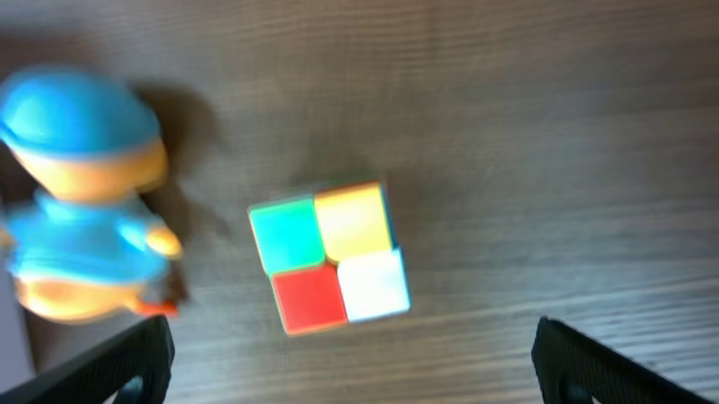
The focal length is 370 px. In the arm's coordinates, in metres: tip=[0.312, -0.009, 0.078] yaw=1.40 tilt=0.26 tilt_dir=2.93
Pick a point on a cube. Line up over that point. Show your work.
Cube: pixel (371, 273)
Spot straight below the gripper: (355, 276)
Gap right in the image ≈ 0.006 m
Gap up in the image ≈ 0.002 m
Image right, in the arm's axes = (cos(yaw), sin(yaw)) = (cos(1.40), sin(1.40)) = (0.170, 0.985)
Image up, in the arm's axes = (-sin(yaw), cos(yaw)) = (-0.985, 0.170)
Move = gap right × image right + gap up × image up = 0.006 × (0.170, 0.985) + 0.002 × (-0.985, 0.170) = (-0.001, 0.006) m
Goal = tip + move = (0.312, -0.009) + (-0.001, 0.006) = (0.311, -0.003) m
Distance to move = √((-0.001)² + 0.006²) = 0.006 m
Already lined up (within 0.02 m)? 0.006 < 0.02, so yes
